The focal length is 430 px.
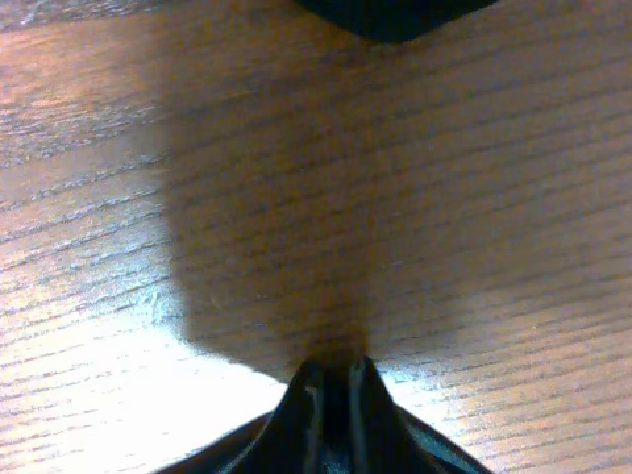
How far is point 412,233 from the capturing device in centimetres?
8.5

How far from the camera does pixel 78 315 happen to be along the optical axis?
0.303 ft

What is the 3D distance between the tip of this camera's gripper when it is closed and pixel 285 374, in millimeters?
12

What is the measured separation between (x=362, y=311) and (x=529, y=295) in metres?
0.036

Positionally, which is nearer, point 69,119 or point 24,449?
point 69,119

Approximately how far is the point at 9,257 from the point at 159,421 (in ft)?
0.159

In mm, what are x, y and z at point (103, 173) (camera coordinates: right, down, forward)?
(-40, -12, 82)

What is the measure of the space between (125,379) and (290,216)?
2.12 inches

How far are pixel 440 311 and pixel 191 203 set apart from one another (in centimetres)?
5.6

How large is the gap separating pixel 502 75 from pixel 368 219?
3.6cm

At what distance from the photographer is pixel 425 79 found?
0.075 metres

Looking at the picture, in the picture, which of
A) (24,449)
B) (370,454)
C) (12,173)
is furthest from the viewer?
(24,449)

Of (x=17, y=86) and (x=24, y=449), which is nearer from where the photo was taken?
(x=17, y=86)

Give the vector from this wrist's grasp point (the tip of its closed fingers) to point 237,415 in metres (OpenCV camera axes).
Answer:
(-0.023, 0.007, 0.006)

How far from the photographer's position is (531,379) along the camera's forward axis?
0.096m

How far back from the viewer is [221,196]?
83 mm

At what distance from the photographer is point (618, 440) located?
4.02 inches

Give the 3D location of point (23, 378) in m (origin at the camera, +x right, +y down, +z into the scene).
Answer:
(-0.065, 0.032, 0.098)

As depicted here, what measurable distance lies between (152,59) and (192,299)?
0.047 m

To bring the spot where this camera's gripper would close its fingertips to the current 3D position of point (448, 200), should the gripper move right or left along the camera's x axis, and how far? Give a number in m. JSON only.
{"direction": "right", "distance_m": 0.021}

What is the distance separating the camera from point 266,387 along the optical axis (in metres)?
0.098

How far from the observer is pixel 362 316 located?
0.300 ft

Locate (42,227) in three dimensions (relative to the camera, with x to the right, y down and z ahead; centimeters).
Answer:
(-5.3, -0.2, 8.6)

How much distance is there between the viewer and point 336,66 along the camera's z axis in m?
0.075

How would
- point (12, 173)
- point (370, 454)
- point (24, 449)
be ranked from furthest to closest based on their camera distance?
point (24, 449) → point (12, 173) → point (370, 454)
